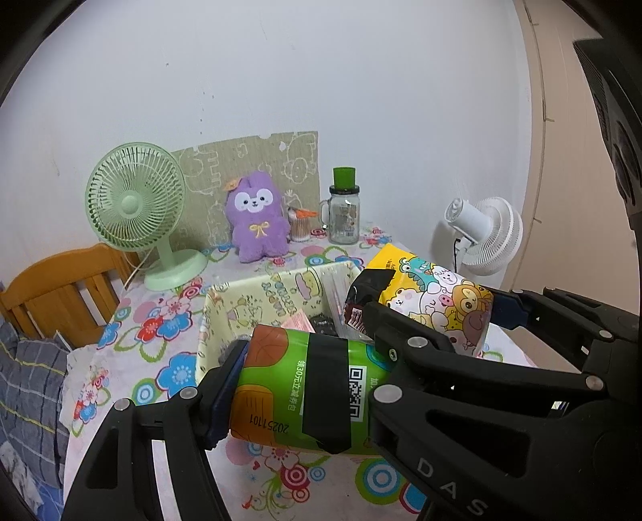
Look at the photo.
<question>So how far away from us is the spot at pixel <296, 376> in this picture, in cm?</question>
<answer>The camera is 9.2 cm from the spot at pixel <296, 376>.</answer>
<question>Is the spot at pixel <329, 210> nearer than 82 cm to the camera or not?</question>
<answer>yes</answer>
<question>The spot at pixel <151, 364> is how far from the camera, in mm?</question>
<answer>Roughly 294 mm.</answer>
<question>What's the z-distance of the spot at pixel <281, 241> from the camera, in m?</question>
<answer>The depth is 0.557 m.</answer>
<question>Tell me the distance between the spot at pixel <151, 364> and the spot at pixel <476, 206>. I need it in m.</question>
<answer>About 1.016 m.</answer>
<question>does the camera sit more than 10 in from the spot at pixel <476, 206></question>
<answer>yes</answer>
